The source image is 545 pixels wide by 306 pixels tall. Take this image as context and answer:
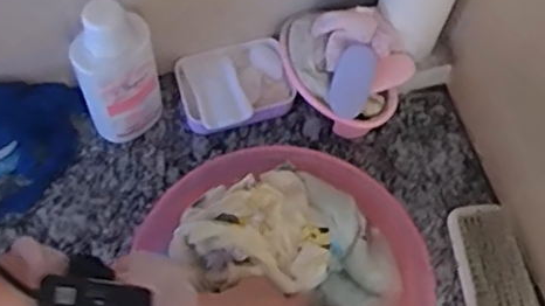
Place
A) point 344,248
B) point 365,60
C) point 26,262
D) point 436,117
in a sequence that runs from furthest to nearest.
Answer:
point 436,117
point 365,60
point 344,248
point 26,262

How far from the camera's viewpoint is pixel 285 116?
0.85 metres

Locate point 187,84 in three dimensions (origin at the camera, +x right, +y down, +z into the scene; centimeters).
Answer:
(-9.7, -7.8, 83.4)

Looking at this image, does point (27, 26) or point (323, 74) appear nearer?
point (27, 26)

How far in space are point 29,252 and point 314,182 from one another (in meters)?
0.29

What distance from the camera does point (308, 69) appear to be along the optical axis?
2.593 feet

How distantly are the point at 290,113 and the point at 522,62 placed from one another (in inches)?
10.51

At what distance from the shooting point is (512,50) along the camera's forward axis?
71.9 centimetres

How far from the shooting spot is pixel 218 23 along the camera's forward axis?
80.2 centimetres

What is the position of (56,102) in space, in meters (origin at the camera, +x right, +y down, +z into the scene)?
(-0.235, -0.055, 0.794)

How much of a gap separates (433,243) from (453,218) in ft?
0.11

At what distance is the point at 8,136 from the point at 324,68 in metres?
0.33

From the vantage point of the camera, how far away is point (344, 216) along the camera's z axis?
702mm

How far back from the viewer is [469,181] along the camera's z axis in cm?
83.6

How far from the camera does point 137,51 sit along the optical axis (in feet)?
2.26

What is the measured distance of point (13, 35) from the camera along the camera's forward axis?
711 millimetres

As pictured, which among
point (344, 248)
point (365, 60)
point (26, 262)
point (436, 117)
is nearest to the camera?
point (26, 262)

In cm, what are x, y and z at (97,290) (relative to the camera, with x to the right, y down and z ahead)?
(-11.2, 8.8, 47.3)

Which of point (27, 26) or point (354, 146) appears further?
point (354, 146)

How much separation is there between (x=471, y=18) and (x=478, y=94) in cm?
8.5

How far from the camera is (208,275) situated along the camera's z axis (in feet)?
2.19

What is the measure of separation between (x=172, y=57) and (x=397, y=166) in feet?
0.93

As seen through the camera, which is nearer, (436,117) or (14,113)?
(14,113)
